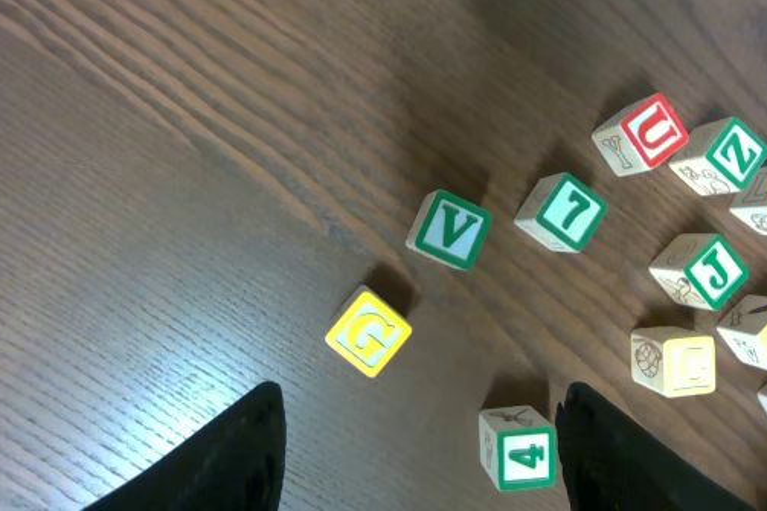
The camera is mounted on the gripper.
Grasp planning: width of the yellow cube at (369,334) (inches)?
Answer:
1.2 inches
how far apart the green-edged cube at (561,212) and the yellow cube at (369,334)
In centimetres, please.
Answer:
11.0 centimetres
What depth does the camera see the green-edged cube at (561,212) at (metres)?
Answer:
0.244 metres
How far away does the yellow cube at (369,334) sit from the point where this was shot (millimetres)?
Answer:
228 millimetres
